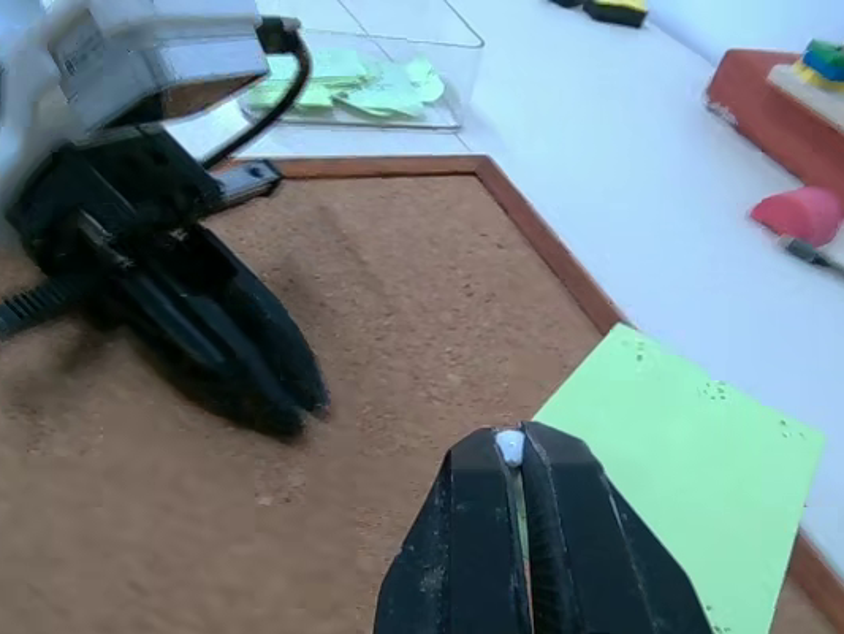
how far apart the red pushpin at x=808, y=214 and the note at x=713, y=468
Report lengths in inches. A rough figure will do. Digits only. 13
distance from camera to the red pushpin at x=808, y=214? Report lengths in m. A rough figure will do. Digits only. 0.41
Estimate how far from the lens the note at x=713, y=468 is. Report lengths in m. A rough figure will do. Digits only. 0.14
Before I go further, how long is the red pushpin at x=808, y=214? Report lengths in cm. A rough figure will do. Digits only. 5
